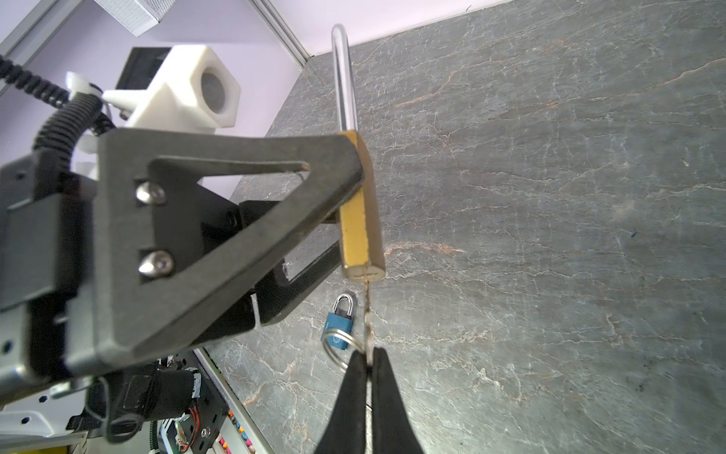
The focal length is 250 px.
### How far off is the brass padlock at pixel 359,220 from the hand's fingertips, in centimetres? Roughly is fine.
The brass padlock at pixel 359,220 is 5 centimetres away.

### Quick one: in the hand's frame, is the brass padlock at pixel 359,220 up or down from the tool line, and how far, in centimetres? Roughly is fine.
It's 5 centimetres up in the gripper's frame.

